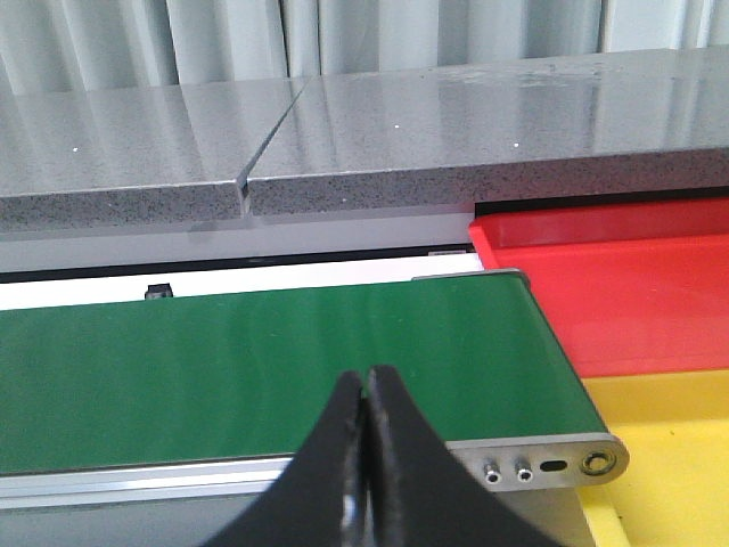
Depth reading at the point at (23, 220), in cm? Approx. 54.4 centimeters
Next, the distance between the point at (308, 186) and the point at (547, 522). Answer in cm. Approx. 35.3 centimeters
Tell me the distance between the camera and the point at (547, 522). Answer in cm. Approx. 26.1 centimeters
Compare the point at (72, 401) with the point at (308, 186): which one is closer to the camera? The point at (72, 401)
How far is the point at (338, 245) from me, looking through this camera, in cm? Approx. 57.1 centimeters
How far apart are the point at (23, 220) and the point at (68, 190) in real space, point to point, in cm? Approx. 5.8 centimeters
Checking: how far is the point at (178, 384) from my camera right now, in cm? Approx. 30.3 centimeters
